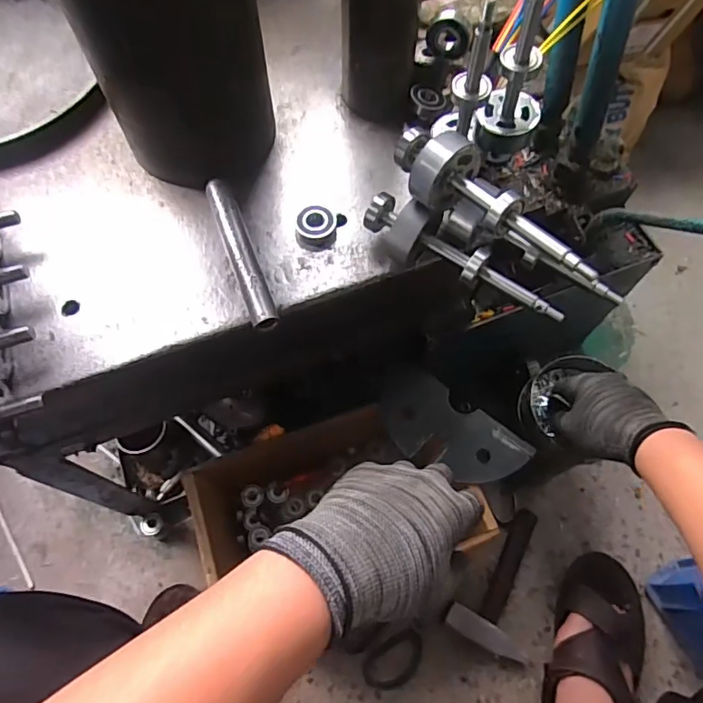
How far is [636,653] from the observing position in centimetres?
69.3

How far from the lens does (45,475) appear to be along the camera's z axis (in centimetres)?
49.9

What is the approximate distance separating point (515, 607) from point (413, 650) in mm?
151

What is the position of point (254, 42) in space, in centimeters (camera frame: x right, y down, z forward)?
(-7.4, -23.6, 40.8)

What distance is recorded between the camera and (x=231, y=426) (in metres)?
0.777

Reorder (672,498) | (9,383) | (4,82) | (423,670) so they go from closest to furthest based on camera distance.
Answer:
(9,383)
(672,498)
(4,82)
(423,670)

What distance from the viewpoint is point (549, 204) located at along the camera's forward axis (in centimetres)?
57.5

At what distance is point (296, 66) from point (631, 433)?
482mm

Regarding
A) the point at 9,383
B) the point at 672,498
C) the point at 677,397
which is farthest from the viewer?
the point at 677,397

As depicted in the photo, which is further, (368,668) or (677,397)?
(677,397)

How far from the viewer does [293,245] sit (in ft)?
1.458

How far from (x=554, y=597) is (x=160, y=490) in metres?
0.574

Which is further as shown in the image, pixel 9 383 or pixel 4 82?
pixel 4 82

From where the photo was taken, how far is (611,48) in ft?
1.479

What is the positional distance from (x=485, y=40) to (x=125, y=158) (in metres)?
0.319

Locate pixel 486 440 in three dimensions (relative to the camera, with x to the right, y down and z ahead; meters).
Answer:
(0.155, 0.103, 0.617)

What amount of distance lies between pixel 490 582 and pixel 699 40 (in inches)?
44.59

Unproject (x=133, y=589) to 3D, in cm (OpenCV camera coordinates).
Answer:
(-30.4, 33.2, 74.7)

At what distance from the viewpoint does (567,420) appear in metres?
0.585

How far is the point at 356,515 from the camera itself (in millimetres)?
318

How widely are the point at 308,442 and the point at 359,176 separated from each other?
419 millimetres

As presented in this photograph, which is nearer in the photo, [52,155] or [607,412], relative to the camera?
[52,155]

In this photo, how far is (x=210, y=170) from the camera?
441 millimetres
